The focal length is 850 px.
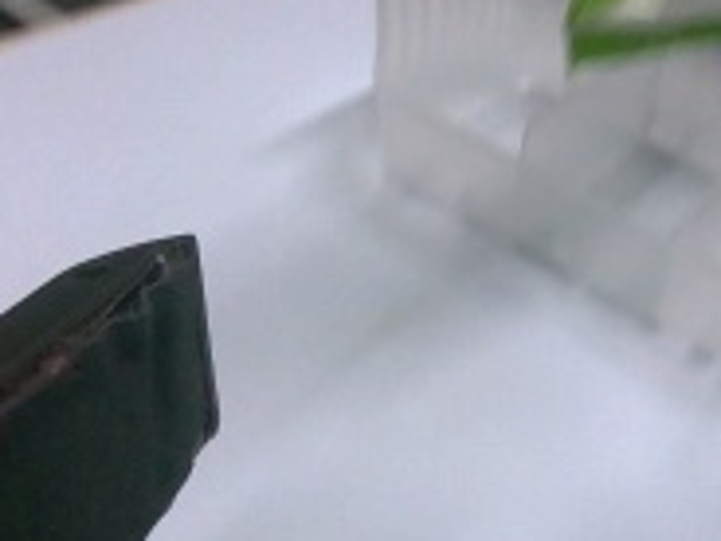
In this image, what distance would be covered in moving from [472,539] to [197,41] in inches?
13.31

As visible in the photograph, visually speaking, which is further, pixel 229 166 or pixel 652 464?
pixel 229 166

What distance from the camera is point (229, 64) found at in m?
0.48

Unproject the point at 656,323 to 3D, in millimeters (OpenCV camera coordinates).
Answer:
(121, 22, 335)

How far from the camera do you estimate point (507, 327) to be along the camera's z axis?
0.34 m

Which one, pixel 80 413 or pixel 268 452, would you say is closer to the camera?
pixel 80 413

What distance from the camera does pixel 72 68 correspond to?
1.563ft

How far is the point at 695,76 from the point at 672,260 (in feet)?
0.46

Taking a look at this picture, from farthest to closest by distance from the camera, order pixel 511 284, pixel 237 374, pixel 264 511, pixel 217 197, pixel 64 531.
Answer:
pixel 217 197
pixel 511 284
pixel 237 374
pixel 264 511
pixel 64 531

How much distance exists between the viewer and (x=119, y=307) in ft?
0.25

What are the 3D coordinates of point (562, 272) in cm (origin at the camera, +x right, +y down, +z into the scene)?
(8.7, 0.1, 35.9)

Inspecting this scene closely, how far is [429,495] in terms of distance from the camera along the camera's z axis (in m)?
0.28

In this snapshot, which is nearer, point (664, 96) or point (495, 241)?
point (495, 241)

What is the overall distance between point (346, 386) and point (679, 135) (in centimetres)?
22.4

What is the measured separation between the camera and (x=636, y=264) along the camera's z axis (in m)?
0.32

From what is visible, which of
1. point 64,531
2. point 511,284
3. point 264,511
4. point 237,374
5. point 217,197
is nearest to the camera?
point 64,531

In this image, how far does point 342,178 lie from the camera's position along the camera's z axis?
0.41 meters

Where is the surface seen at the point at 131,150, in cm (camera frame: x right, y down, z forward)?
(-10.2, -5.6, 42.4)

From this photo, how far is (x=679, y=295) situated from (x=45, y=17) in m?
1.68

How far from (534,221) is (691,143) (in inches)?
4.94

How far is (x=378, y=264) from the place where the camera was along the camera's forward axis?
367 mm

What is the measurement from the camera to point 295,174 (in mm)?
412
